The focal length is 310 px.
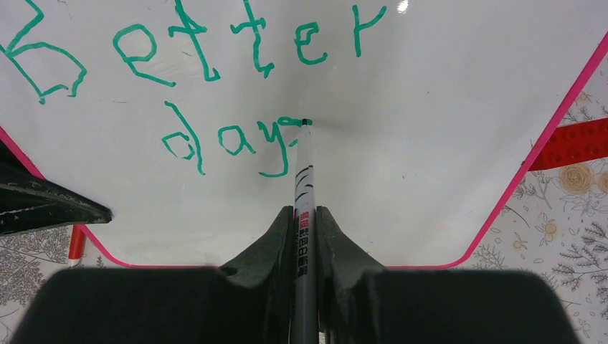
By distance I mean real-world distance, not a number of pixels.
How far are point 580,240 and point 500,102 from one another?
0.279 meters

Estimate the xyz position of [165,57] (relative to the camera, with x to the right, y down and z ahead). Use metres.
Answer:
(-0.074, -0.062, 0.161)

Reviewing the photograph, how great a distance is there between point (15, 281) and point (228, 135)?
0.323 metres

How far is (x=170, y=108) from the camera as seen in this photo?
0.598ft

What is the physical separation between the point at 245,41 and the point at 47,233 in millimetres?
330

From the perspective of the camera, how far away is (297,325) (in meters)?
0.090

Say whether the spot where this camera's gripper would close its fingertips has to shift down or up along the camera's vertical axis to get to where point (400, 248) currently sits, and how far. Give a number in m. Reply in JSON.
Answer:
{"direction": "down", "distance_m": 0.048}

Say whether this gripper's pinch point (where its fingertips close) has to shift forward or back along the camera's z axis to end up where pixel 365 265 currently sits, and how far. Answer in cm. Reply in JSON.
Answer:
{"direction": "back", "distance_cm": 6.9}

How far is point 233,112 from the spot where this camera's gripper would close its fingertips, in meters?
0.079

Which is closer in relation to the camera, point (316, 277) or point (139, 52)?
point (316, 277)

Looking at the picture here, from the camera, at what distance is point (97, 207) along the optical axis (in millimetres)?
241

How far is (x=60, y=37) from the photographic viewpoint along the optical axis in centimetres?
15.3

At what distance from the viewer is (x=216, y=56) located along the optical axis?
0.160 meters

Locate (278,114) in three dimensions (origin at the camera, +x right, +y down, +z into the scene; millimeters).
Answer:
(-17, -37, 185)

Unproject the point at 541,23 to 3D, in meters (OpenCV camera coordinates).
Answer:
(0.114, -0.074, 0.149)

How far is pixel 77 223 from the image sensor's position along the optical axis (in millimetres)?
246

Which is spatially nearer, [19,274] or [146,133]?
[146,133]

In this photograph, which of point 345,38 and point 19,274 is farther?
point 19,274

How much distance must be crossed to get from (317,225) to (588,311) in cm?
39.6

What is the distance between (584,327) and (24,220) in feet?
1.796

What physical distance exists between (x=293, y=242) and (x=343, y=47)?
0.334 feet

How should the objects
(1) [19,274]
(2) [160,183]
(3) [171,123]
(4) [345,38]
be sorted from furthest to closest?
(1) [19,274] > (2) [160,183] > (3) [171,123] > (4) [345,38]

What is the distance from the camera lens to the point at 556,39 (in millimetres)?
154

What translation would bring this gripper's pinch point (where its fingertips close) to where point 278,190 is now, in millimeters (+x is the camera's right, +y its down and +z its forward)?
(-20, -7, 82)

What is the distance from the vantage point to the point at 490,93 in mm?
175

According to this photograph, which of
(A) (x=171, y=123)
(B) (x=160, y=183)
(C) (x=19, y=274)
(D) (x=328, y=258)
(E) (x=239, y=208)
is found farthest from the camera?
(C) (x=19, y=274)

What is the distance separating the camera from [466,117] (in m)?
0.186
